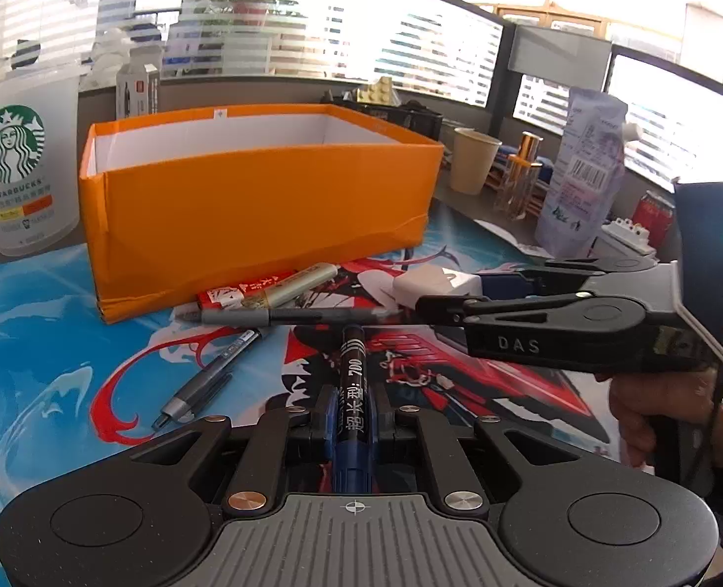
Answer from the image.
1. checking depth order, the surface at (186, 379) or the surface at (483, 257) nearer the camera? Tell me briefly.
The surface at (186, 379), it seems.
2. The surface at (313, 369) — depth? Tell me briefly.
21.3 cm.
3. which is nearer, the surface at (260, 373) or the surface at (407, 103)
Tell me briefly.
The surface at (260, 373) is closest.
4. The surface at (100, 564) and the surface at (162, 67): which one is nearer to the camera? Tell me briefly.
The surface at (100, 564) is in front.
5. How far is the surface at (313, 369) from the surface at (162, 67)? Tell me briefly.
About 50.1 cm apart.
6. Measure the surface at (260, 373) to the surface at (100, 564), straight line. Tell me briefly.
Roughly 17.0 cm in a straight line.
